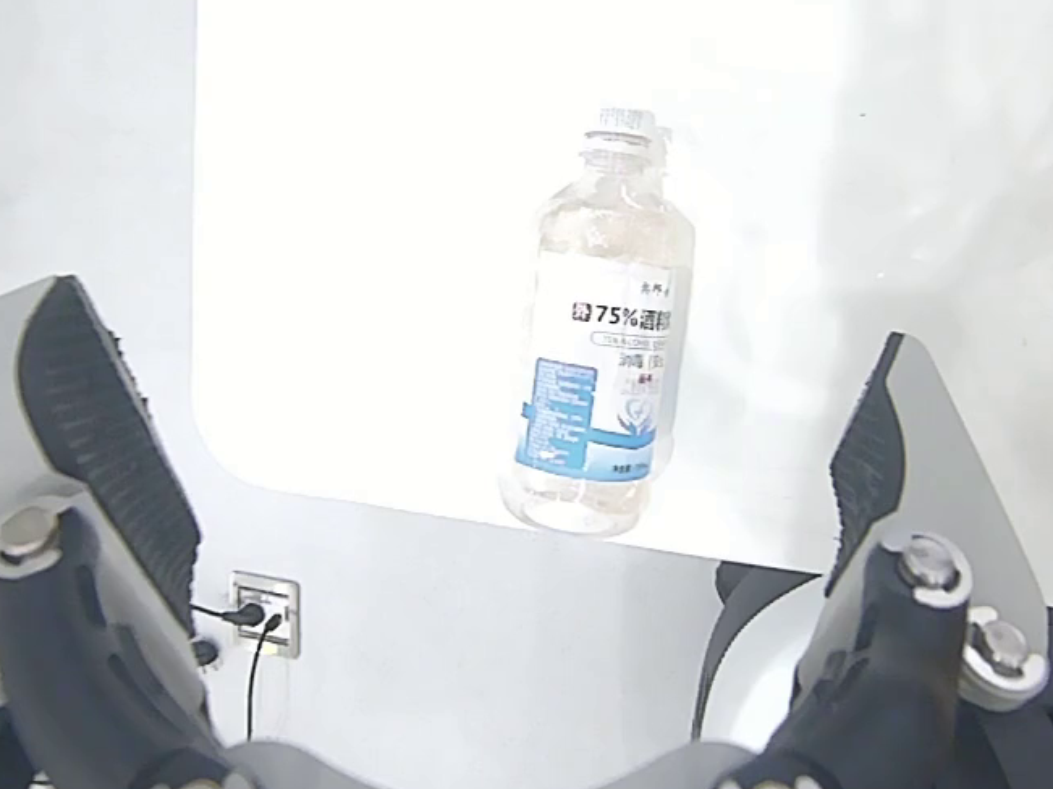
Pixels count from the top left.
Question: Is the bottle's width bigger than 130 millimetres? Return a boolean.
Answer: false

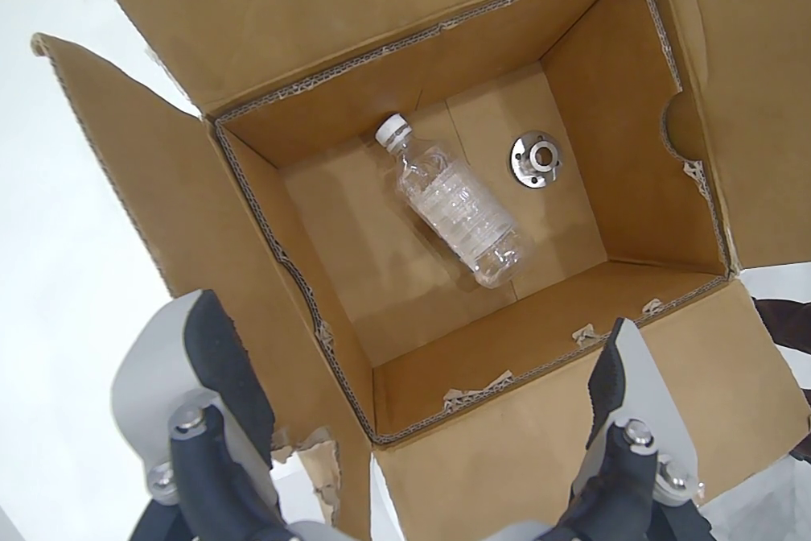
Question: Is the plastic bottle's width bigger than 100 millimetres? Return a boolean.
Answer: false

